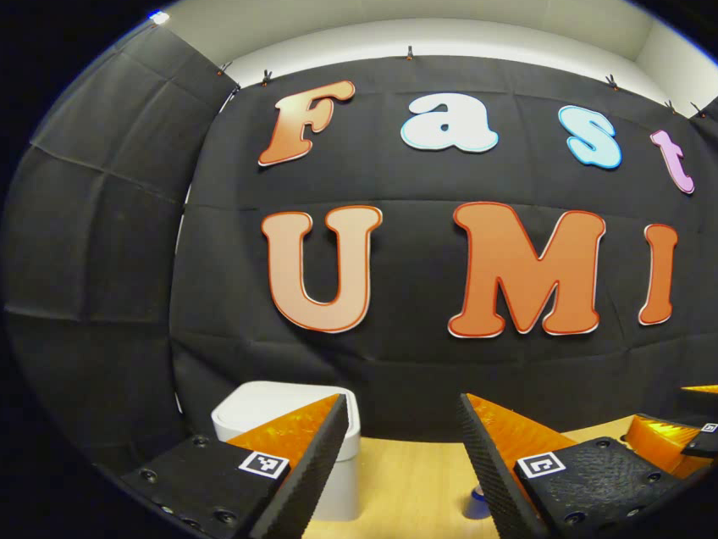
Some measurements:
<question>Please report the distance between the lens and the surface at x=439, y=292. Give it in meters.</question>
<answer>0.563 meters</answer>
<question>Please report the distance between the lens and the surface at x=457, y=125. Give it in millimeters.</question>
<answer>576 millimeters</answer>
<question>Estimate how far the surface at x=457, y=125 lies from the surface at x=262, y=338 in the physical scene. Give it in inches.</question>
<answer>32.8 inches</answer>
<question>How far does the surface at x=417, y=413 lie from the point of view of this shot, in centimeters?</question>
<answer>60.6 centimeters</answer>
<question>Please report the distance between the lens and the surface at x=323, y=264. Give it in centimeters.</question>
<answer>66.3 centimeters</answer>
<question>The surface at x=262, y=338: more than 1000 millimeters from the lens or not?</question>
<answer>no</answer>
